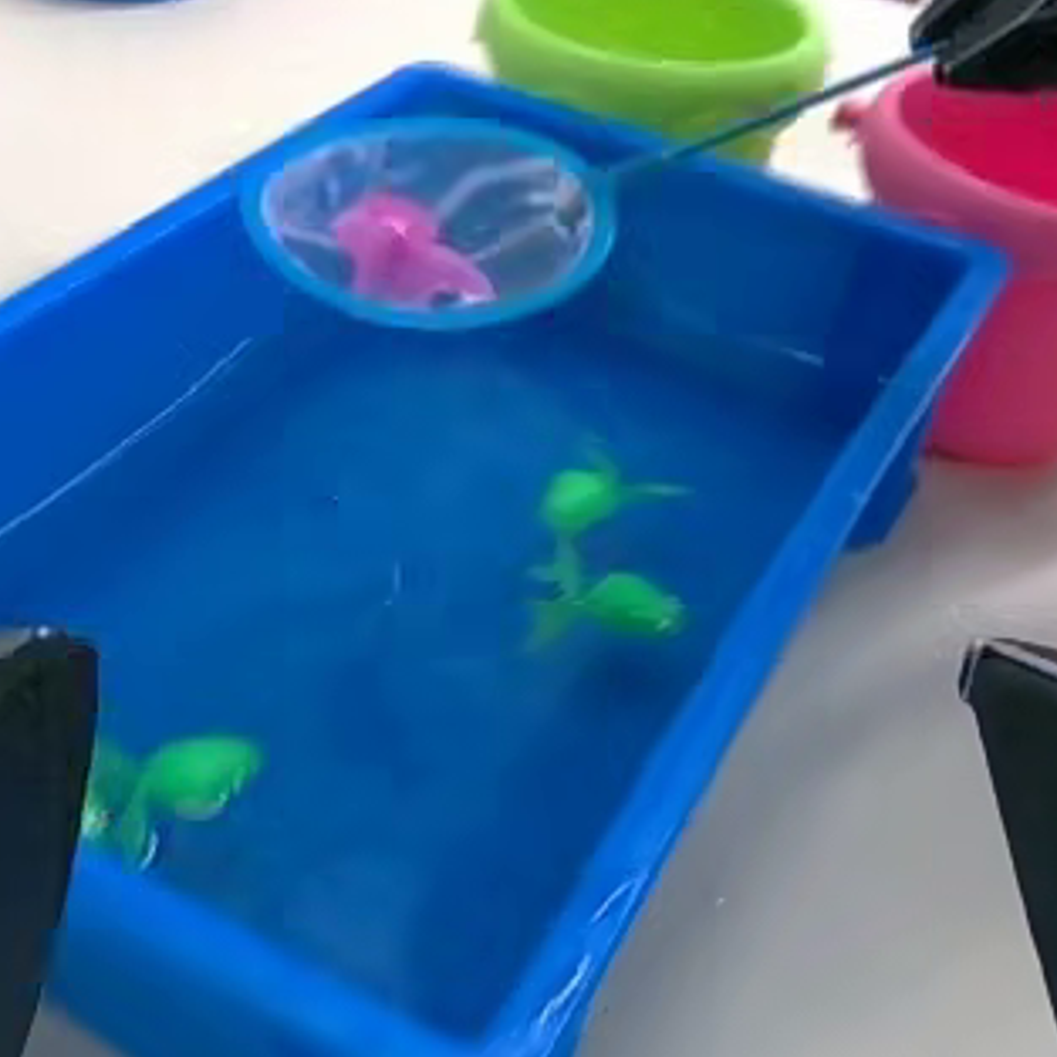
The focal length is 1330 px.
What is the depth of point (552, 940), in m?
0.194
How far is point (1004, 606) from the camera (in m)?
0.378
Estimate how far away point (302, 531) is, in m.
0.343
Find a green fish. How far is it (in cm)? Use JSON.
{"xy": [623, 602], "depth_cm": 32.5}
